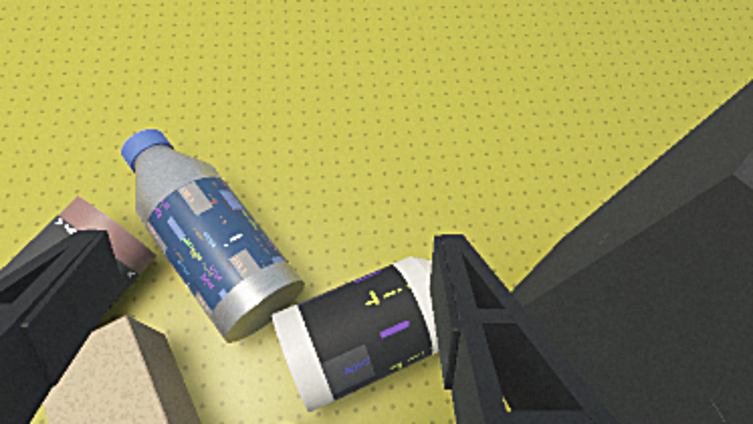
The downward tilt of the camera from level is 67 degrees.
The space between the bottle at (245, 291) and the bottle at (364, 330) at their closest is 0.5 cm.
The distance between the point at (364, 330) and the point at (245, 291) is 6.8 cm.
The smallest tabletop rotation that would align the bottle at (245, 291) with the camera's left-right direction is 50 degrees.
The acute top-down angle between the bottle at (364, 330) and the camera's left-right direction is 24 degrees.
